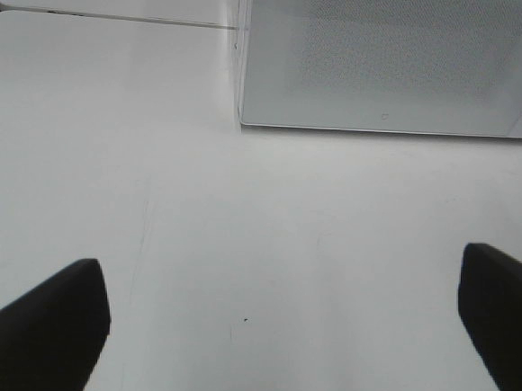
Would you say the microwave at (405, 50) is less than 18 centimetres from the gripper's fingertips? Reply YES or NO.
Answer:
NO
